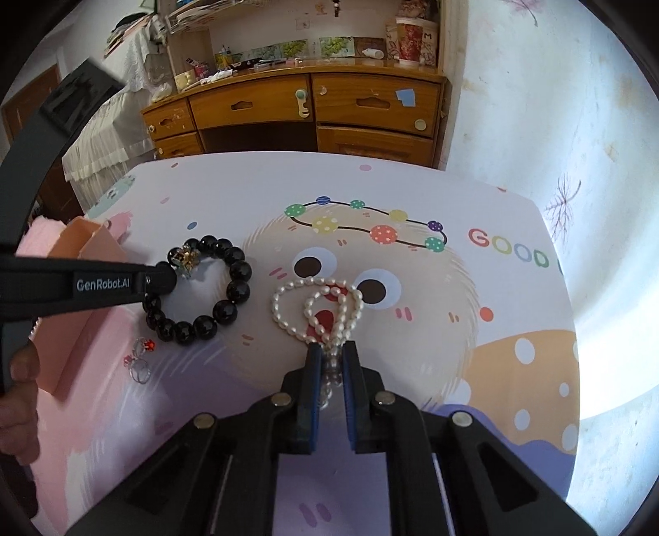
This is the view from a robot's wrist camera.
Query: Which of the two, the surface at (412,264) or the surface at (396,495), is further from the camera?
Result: The surface at (412,264)
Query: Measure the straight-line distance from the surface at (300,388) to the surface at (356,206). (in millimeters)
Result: 158 mm
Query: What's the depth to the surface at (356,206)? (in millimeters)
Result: 204 mm
